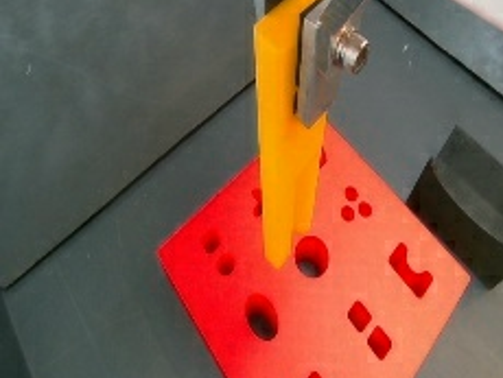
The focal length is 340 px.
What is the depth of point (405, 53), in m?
0.568
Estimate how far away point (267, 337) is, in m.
0.353
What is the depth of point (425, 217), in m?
0.418
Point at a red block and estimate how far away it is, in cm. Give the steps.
Pixel: (333, 337)
Edges: (227, 377), (408, 212)
Apparent span = sqrt((408 - 227)^2 + (377 - 212)^2) = 245 px
Real span ≈ 22.7 cm
Depth = focal length * real span / apparent span = 340 * 22.7 / 245 = 31.5 cm
